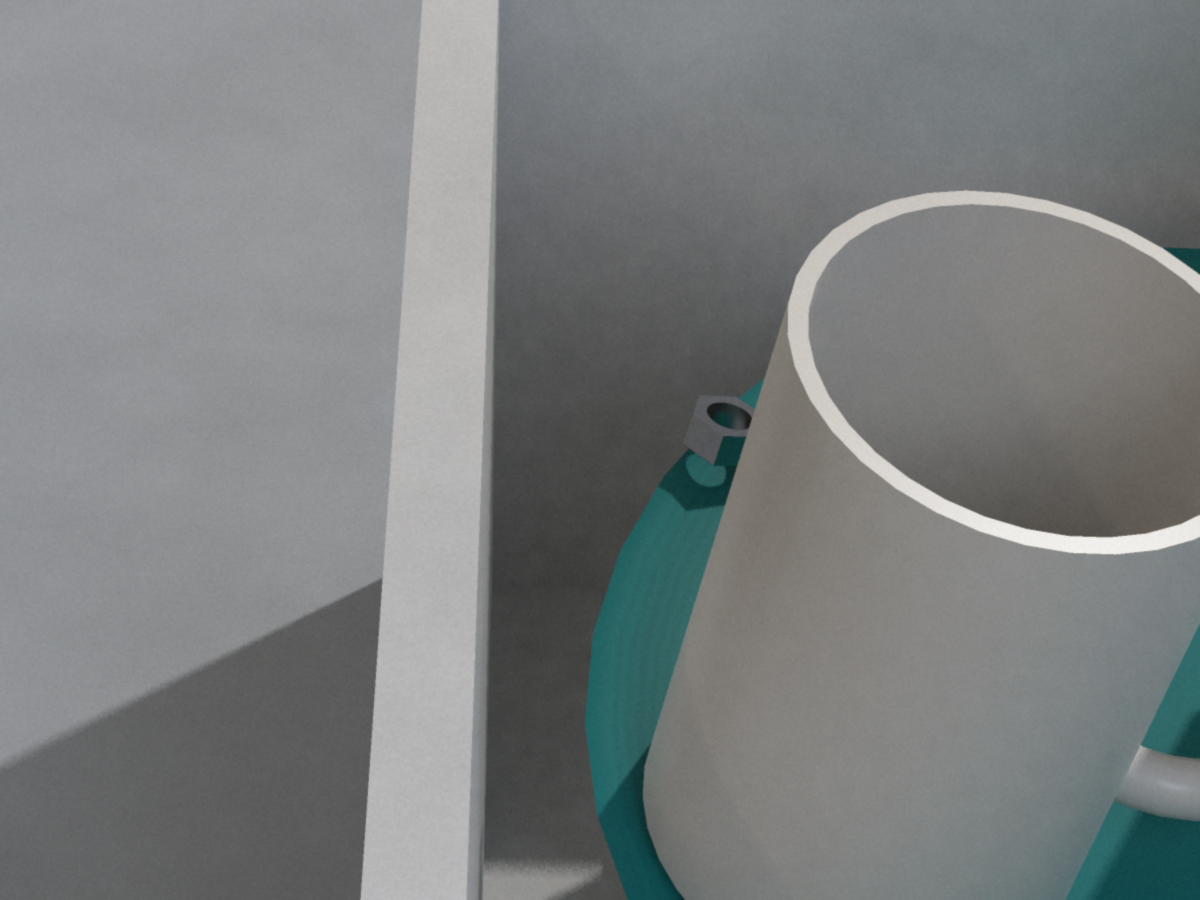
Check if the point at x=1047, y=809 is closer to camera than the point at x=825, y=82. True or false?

true

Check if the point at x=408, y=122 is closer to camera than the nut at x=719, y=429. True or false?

false

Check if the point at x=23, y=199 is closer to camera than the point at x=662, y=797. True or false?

false

